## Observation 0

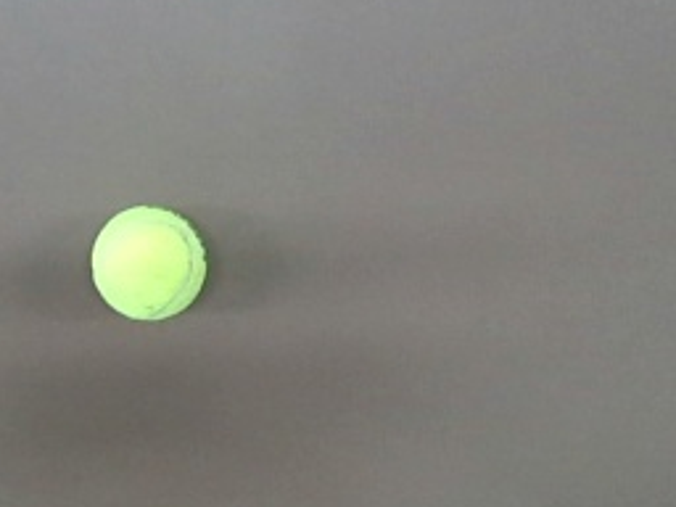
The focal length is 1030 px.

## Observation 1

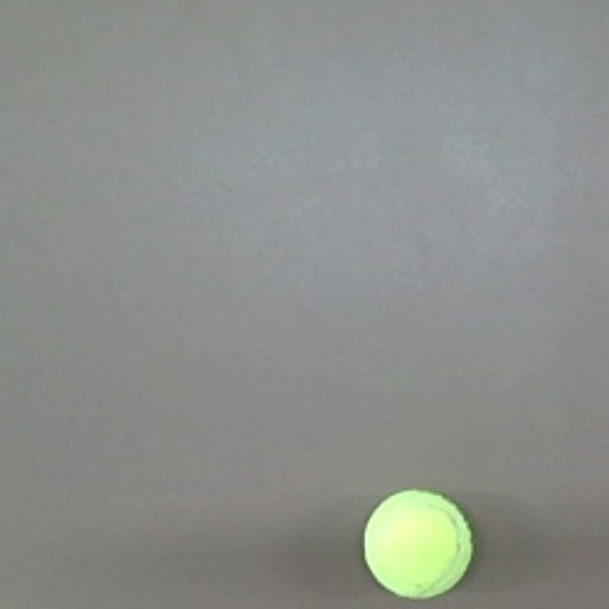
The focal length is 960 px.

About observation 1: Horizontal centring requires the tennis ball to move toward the left.
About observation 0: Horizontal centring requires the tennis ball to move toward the right.
